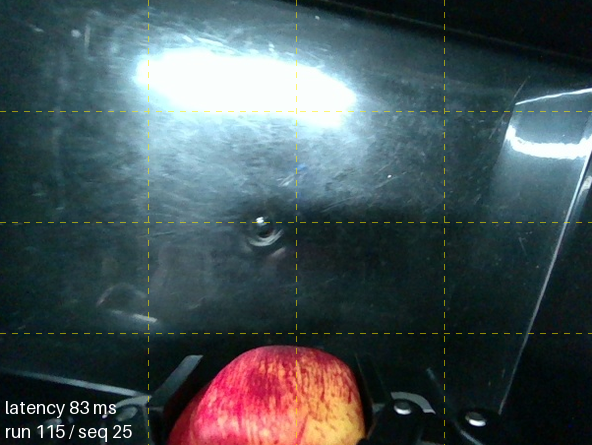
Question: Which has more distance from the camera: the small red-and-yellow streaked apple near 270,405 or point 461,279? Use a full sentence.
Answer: From the camera's viewpoint, the farther of point 461,279 and the small red-and-yellow streaked apple near 270,405 is point 461,279.

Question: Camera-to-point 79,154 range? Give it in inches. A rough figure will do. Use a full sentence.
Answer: From where the picture was taken, point 79,154 is about 7 in away.

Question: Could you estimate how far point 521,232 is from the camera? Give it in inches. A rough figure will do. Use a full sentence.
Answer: From where the picture was taken, point 521,232 is about 7 in away.

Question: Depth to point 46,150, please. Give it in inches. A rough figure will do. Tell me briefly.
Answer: The photo places point 46,150 at a depth of 8 in.

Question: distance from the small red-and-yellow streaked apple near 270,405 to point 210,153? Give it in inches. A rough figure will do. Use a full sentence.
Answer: Going straight from the small red-and-yellow streaked apple near 270,405 to point 210,153 covers 5 in.

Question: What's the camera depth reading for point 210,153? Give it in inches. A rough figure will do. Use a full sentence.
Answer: In this image, the depth of point 210,153 is roughly 7 in.

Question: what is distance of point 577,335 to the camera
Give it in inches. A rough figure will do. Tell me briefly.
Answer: Along the camera's viewing axis, point 577,335 is 7 in out.

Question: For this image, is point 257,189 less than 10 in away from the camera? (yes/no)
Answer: Yes

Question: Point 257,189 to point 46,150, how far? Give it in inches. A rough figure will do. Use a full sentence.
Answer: The real-world distance between point 257,189 and point 46,150 is approximately 4 in.

